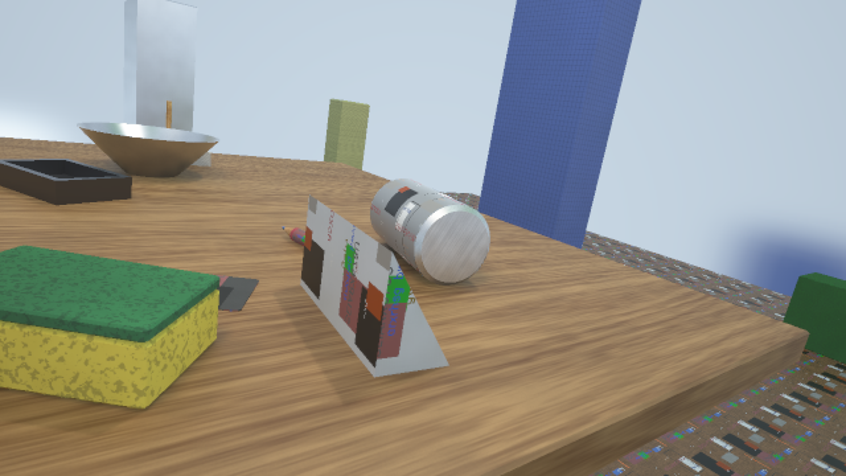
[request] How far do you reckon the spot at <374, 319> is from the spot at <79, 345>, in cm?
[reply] 12
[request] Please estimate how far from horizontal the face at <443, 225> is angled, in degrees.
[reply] 89
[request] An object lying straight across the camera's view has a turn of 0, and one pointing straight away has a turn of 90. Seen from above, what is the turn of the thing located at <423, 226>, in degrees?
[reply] 67
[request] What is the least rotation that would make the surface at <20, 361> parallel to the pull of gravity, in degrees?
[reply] 0
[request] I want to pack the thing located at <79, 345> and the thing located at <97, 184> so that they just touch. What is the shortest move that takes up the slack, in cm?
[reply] 23
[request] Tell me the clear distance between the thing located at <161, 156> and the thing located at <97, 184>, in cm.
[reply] 4
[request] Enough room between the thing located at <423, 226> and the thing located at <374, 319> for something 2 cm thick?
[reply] Yes
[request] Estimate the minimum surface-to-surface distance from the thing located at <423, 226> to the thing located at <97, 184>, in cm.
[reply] 25
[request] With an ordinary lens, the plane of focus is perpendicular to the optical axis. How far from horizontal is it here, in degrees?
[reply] 76
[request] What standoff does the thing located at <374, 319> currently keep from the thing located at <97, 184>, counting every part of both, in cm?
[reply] 26
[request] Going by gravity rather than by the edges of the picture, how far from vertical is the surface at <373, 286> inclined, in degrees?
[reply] 0
